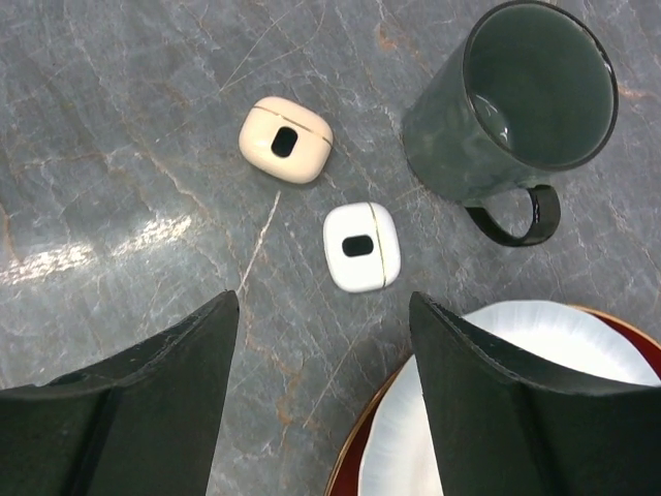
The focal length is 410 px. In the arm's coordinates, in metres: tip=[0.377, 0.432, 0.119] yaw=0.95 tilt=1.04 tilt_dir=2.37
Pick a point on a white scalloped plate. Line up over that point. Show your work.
White scalloped plate: at (398, 465)
Where the gripper would land: (285, 308)
Error right in the picture ≈ 0.054 m
Error up in the picture ≈ -0.082 m
Picture right, in the arm's axes = (cos(yaw), sin(yaw)) = (cos(0.95), sin(0.95)) = (0.582, 0.813)
Picture up, in the arm's axes = (-sin(yaw), cos(yaw)) = (-0.813, 0.582)
Move = error right × picture right + error up × picture up = 0.054 × (0.582, 0.813) + (-0.082) × (-0.813, 0.582) = (0.098, -0.004) m
New position = tip + move = (0.377, 0.432) + (0.098, -0.004) = (0.475, 0.428) m
Length of the move = √(0.098² + (-0.004)²) = 0.098 m
Lined up already (within 0.02 m)? 0.098 ≥ 0.02, so no
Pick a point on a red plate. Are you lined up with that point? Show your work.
Red plate: at (349, 459)
Where the gripper would land: (285, 308)
Error right in the picture ≈ 0.032 m
Error up in the picture ≈ -0.083 m
Picture right, in the arm's axes = (cos(yaw), sin(yaw)) = (cos(0.95), sin(0.95)) = (0.582, 0.813)
Picture up, in the arm's axes = (-sin(yaw), cos(yaw)) = (-0.813, 0.582)
Move = error right × picture right + error up × picture up = 0.032 × (0.582, 0.813) + (-0.083) × (-0.813, 0.582) = (0.086, -0.022) m
New position = tip + move = (0.377, 0.432) + (0.086, -0.022) = (0.463, 0.410) m
Length of the move = √(0.086² + (-0.022)²) = 0.089 m
Lined up (within 0.02 m)? 0.089 ≥ 0.02, so no
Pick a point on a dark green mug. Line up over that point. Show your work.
Dark green mug: at (517, 109)
Where the gripper would land: (285, 308)
Error right in the picture ≈ 0.144 m
Error up in the picture ≈ 0.127 m
Picture right, in the arm's axes = (cos(yaw), sin(yaw)) = (cos(0.95), sin(0.95)) = (0.582, 0.813)
Picture up, in the arm's axes = (-sin(yaw), cos(yaw)) = (-0.813, 0.582)
Move = error right × picture right + error up × picture up = 0.144 × (0.582, 0.813) + 0.127 × (-0.813, 0.582) = (-0.019, 0.191) m
New position = tip + move = (0.377, 0.432) + (-0.019, 0.191) = (0.358, 0.623) m
Length of the move = √((-0.019)² + 0.191²) = 0.192 m
Lined up already (within 0.02 m)? 0.192 ≥ 0.02, so no
